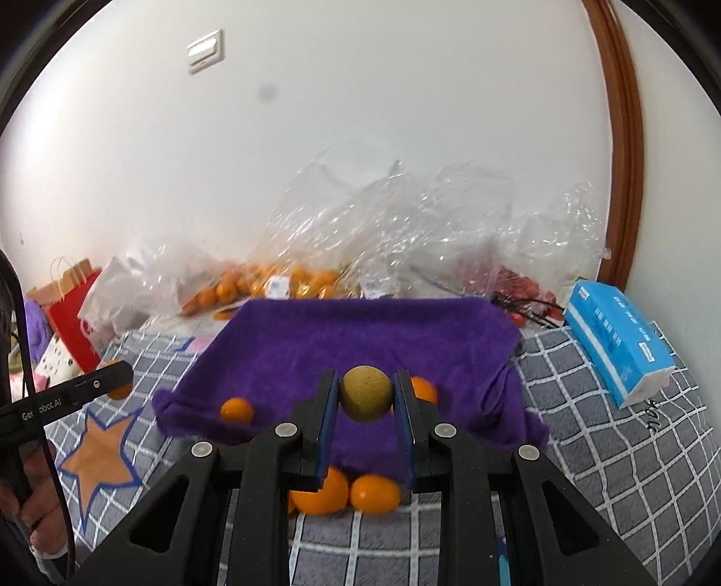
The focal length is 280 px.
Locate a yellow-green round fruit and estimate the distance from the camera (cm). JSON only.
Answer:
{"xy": [365, 393], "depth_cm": 10.6}

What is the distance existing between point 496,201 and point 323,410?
27.2 centimetres

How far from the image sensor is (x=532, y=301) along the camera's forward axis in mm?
330

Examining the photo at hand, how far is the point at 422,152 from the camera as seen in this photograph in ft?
1.295

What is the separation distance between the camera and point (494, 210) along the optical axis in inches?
10.47

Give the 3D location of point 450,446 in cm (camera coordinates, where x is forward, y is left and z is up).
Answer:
(6.9, -2.4, -3.9)

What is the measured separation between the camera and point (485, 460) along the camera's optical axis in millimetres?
67

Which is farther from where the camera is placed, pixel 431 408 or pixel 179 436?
pixel 179 436

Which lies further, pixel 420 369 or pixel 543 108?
pixel 543 108

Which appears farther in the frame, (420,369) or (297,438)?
(420,369)

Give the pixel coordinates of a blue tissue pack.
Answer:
[616, 338]

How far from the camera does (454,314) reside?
32.9 centimetres

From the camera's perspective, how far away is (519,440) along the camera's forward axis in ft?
0.537

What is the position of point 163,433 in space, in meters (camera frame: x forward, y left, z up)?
(0.221, 0.220, -0.138)

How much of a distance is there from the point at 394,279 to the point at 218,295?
31.5 cm

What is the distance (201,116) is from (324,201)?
33.4 cm

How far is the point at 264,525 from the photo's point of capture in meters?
0.042

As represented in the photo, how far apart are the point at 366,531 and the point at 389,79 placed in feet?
1.822

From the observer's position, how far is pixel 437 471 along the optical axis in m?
0.066
